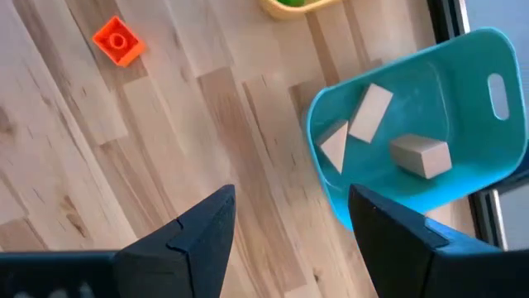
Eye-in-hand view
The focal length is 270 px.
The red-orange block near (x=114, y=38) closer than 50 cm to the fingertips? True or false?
True
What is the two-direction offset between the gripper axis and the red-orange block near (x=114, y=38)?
Left 15.7 cm, up 6.7 cm
